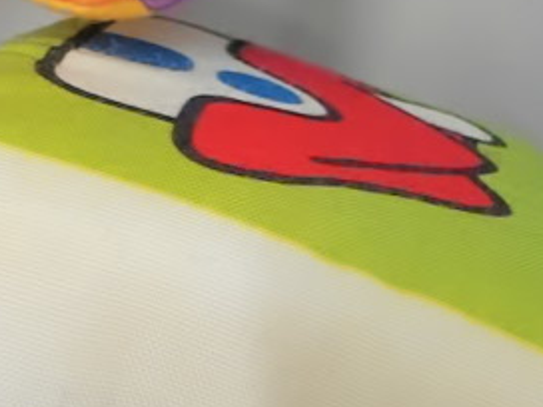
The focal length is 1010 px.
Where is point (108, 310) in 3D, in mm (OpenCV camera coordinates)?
(-13, 9, 83)

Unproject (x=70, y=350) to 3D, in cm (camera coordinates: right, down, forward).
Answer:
(-1.6, 1.2, 8.3)

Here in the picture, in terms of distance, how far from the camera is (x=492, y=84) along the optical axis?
0.594 feet

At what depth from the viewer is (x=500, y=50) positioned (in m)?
0.179

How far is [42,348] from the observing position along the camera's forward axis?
8.3 centimetres

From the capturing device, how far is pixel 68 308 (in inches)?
3.25

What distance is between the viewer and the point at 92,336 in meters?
0.083

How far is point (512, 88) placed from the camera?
18.1 centimetres

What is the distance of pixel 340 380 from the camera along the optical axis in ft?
0.276

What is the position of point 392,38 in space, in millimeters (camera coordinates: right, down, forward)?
(21, -29, 179)

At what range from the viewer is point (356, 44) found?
0.587 feet

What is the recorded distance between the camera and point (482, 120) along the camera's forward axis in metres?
0.183
